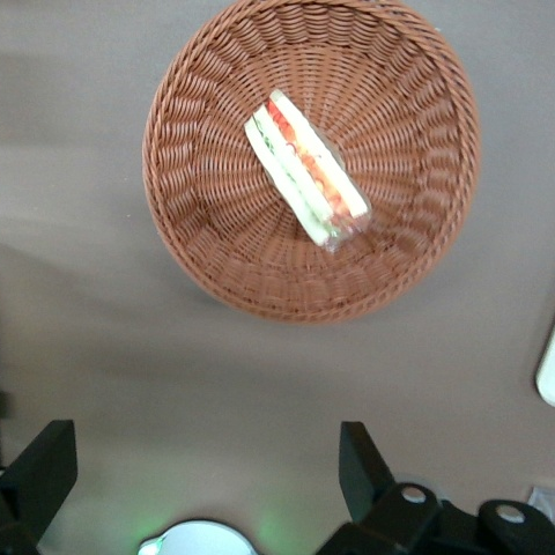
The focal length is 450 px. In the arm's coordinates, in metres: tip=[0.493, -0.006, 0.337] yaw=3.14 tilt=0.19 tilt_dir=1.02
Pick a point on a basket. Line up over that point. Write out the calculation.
Basket: pixel (371, 74)
Spot straight below the gripper: (262, 234)
Error right in the picture ~ 0.099 m
Error up in the picture ~ 0.149 m
Picture right, in the arm's axes = (cos(yaw), sin(yaw)) = (cos(3.14), sin(3.14)) = (-1.000, 0.002)
Picture up, in the arm's axes = (-sin(yaw), cos(yaw)) = (-0.002, -1.000)
Move = error right * picture right + error up * picture up = 0.099 * (-1.000, 0.002) + 0.149 * (-0.002, -1.000) = (-0.099, -0.149) m
New position = tip + move = (0.493, -0.006) + (-0.099, -0.149) = (0.394, -0.155) m
Length of the move = sqrt((-0.099)**2 + (-0.149)**2) = 0.179 m
Already lined up (within 0.02 m)? 0.179 >= 0.02, so no
